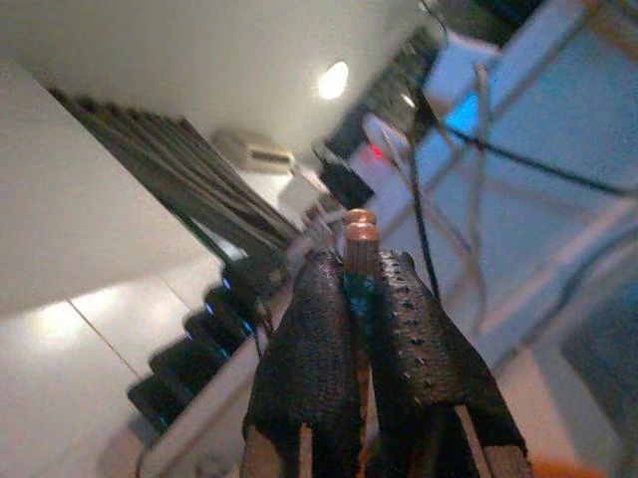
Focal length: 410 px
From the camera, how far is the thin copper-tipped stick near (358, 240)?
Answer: 0.080 metres from the camera.
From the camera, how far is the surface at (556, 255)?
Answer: 0.433 metres from the camera.
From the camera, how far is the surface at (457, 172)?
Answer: 0.440 metres from the camera.
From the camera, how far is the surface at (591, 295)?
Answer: 0.399 metres from the camera.
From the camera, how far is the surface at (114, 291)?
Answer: 0.976 metres from the camera.
